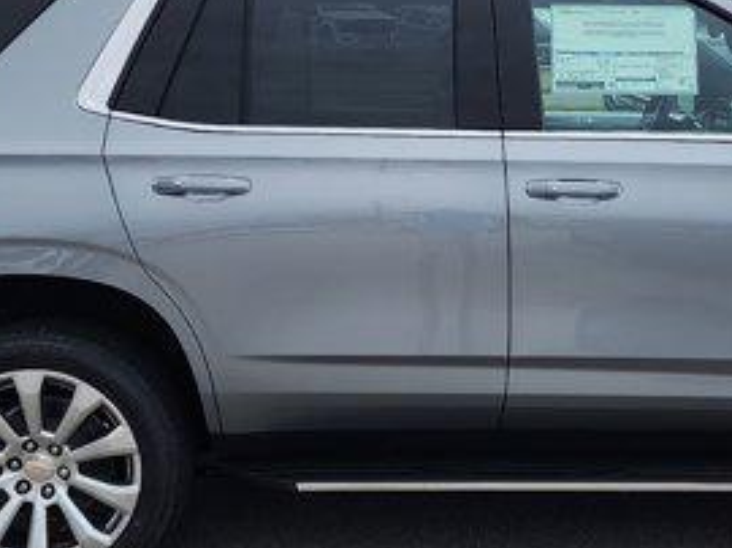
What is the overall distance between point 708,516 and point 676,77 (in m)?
1.53

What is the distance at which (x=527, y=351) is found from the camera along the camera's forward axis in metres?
3.70

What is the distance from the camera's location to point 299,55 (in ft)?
12.6

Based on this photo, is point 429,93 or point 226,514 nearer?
point 429,93

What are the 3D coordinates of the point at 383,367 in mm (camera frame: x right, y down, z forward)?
(52, 258, 3747)

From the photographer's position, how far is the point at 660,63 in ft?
12.4

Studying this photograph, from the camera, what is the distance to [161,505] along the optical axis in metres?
3.82

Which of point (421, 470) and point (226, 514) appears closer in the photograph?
point (421, 470)

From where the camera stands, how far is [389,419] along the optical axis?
380cm

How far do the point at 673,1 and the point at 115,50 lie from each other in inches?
63.4

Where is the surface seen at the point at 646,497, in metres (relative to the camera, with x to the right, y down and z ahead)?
(0.98, 0.78, 4.64)

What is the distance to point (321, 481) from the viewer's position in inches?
148

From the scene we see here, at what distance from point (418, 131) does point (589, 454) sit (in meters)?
1.04

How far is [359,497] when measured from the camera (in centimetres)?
474

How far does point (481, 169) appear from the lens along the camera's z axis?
12.0 feet

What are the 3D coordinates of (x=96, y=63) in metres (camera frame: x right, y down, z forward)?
(-0.76, -0.60, 3.84)

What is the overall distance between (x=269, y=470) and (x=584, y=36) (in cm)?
153

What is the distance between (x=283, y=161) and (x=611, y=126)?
3.05 feet

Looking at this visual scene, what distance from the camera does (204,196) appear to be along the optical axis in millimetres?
3713

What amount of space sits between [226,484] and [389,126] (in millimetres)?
1781

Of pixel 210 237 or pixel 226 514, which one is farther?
pixel 226 514
